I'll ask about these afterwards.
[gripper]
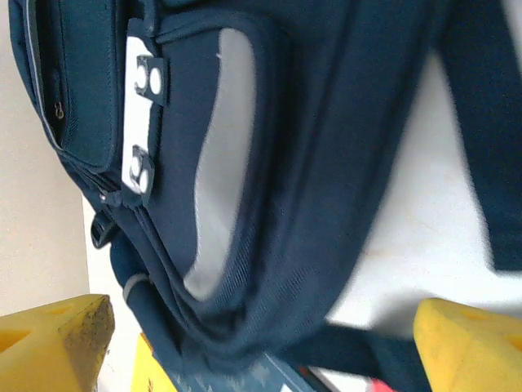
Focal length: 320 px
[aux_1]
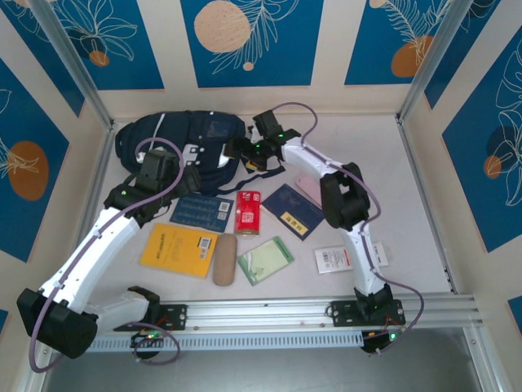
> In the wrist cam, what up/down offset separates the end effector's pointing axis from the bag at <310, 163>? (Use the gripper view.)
3.9 cm up
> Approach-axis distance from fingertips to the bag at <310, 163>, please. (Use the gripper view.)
1.9 cm
